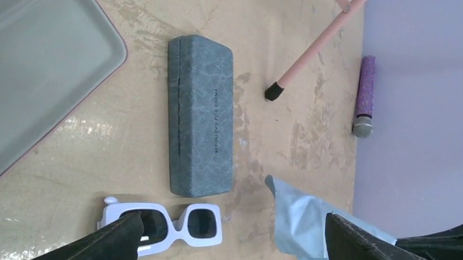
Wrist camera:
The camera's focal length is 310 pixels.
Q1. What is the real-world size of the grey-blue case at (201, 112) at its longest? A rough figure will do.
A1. 16 centimeters

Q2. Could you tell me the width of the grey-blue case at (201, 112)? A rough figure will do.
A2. 7 centimeters

